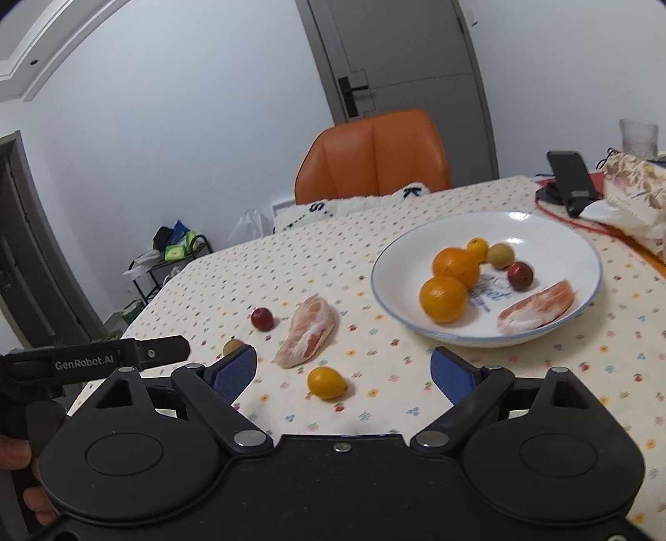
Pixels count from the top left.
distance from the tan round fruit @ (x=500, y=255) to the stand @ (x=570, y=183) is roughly 21.5 cm
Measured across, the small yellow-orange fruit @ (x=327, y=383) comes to 3.1 cm.
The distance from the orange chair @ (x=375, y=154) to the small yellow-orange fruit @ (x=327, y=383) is 76.9 cm.
